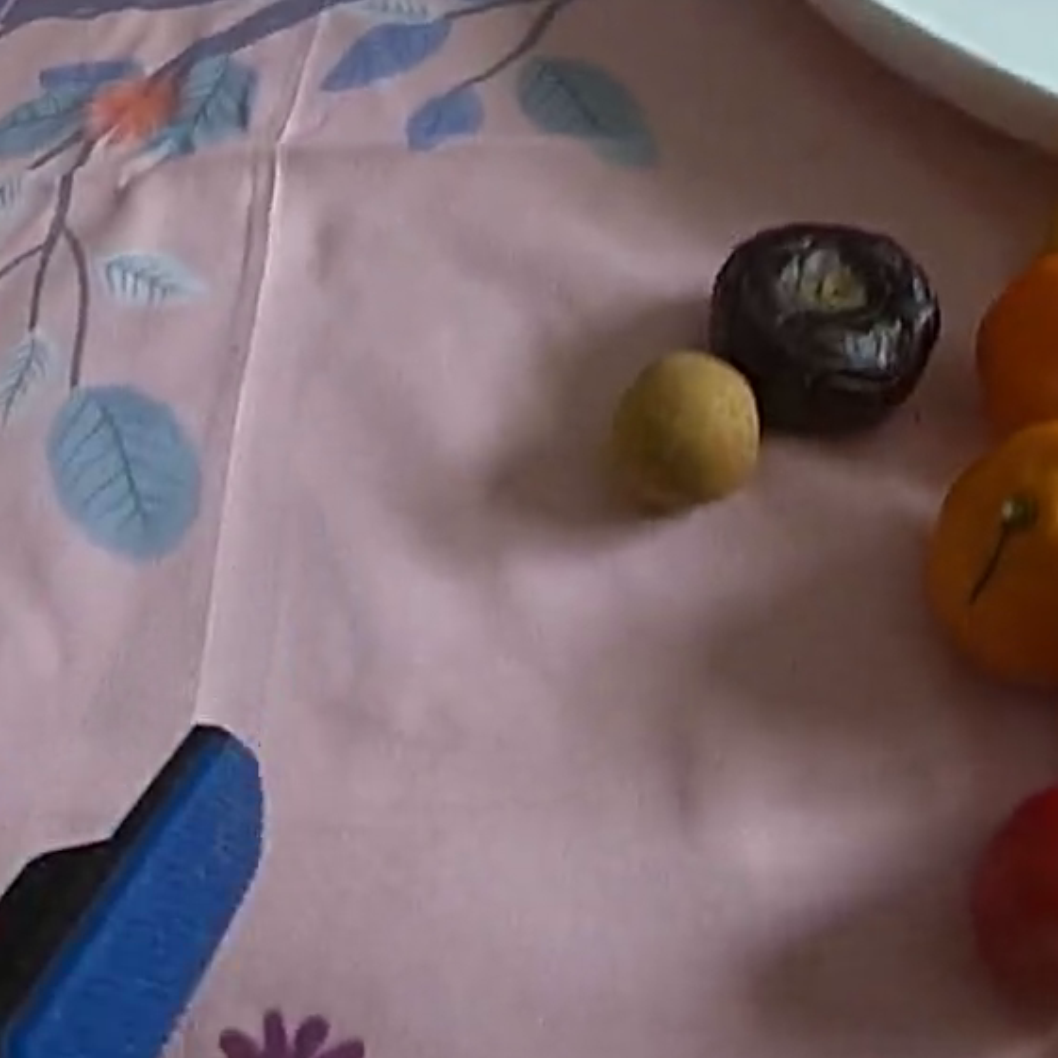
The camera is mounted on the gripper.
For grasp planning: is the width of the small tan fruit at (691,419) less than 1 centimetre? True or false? False.
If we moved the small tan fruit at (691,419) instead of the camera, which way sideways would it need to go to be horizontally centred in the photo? left
